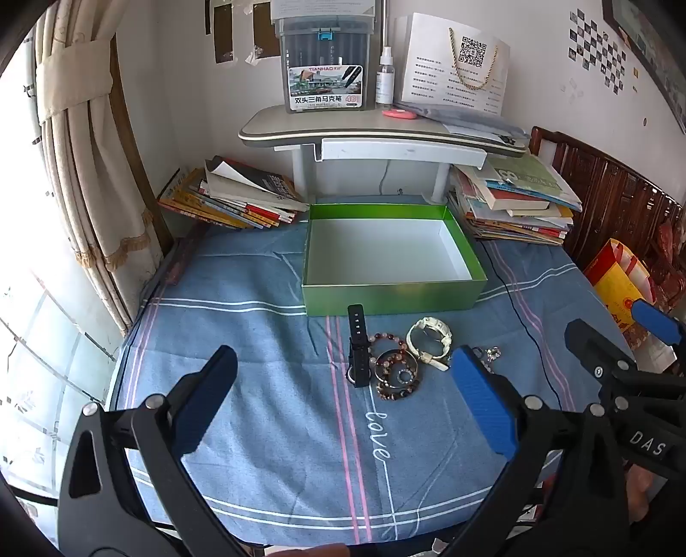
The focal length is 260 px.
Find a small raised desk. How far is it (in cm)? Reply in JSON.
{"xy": [377, 133], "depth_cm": 31.5}
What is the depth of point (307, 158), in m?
0.603
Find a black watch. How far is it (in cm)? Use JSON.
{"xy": [358, 347], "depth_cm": 29.4}
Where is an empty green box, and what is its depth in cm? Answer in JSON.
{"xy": [388, 295], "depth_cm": 36.7}
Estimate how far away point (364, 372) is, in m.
0.306
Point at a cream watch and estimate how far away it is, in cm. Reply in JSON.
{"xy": [428, 338], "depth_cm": 37.5}
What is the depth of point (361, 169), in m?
0.643
